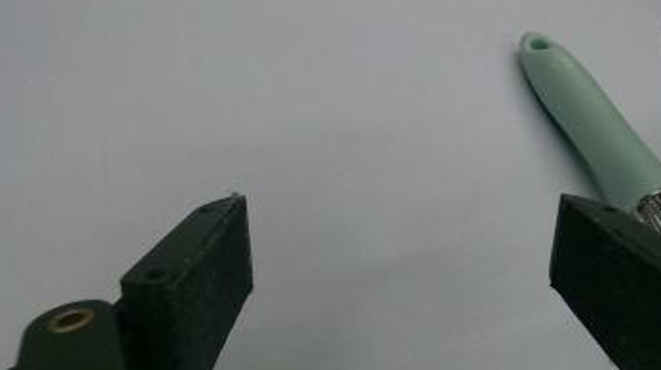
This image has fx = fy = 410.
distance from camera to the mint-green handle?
Approximately 16 centimeters
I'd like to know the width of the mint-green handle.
Approximately 2 centimeters
